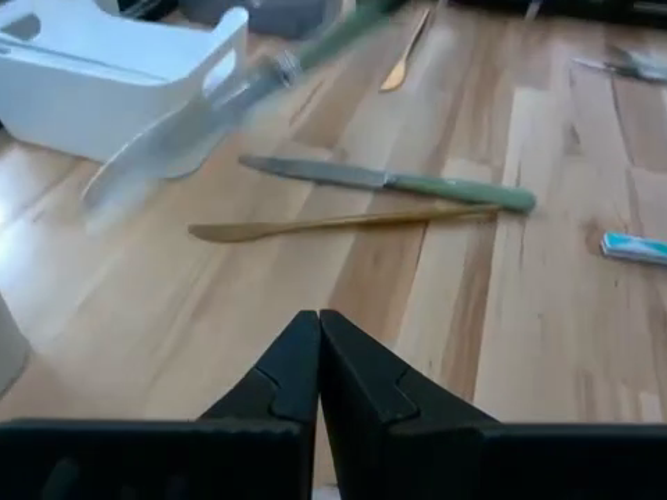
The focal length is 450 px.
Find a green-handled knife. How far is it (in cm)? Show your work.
Position in the image: (514, 199)
Edge pixels: (239, 158), (535, 202)
Span in the image = √((535 − 239)² + (202 − 158)²) = 299 px
Real span ≈ 21.5 cm
Depth = focal length × real span ÷ span in the image = 450 × 21.5 ÷ 299 = 32.4 cm
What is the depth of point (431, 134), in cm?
37.4
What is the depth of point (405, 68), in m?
0.449
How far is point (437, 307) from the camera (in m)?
0.257
